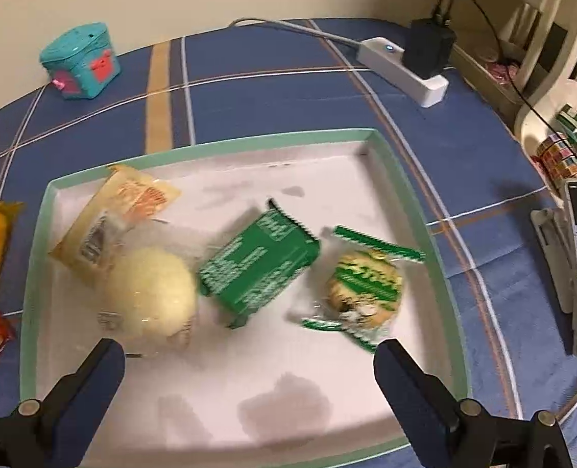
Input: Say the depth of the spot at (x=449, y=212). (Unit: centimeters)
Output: 25.3 cm
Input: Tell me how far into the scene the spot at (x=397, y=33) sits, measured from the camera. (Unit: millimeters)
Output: 428 mm
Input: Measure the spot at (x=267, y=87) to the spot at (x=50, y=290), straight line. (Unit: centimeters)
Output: 29.2 cm
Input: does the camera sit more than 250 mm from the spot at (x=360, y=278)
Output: no
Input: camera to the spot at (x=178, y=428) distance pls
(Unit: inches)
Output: 6.3 in
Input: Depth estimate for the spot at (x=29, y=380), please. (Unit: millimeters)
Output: 144 mm
